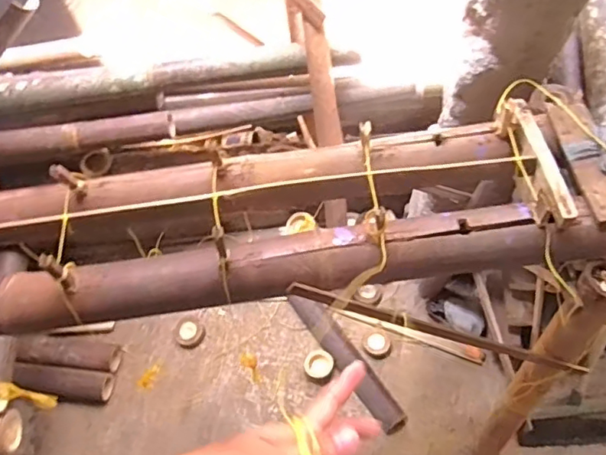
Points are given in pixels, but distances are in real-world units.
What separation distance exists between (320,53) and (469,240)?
70.5cm

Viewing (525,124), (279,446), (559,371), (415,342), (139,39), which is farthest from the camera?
(139,39)

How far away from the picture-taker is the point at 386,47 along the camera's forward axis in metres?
1.611

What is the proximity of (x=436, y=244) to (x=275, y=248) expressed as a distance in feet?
0.633

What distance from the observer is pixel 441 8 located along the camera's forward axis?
4.963 feet

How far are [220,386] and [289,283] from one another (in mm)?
996

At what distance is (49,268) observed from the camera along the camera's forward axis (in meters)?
0.630

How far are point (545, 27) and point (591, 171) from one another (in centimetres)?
34.2

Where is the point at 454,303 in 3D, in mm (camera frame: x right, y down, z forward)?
(426, 211, 1575)

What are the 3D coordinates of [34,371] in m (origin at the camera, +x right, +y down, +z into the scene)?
(-0.743, 0.399, 1.591)

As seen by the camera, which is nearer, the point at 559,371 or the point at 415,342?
the point at 559,371

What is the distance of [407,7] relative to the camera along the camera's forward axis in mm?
1538

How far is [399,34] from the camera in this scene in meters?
1.585

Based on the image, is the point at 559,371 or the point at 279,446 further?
the point at 559,371

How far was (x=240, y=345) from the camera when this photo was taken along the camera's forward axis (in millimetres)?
1612

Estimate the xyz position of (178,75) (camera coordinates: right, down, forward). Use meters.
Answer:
(-0.287, -0.353, 1.302)

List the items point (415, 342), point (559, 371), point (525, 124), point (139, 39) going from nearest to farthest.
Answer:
point (525, 124)
point (559, 371)
point (415, 342)
point (139, 39)

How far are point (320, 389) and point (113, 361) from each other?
577mm

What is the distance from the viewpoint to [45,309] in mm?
689

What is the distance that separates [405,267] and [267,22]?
1.272m

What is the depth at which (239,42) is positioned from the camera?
1748 millimetres

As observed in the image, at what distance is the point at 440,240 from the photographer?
66.6 centimetres

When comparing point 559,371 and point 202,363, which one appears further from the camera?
point 202,363
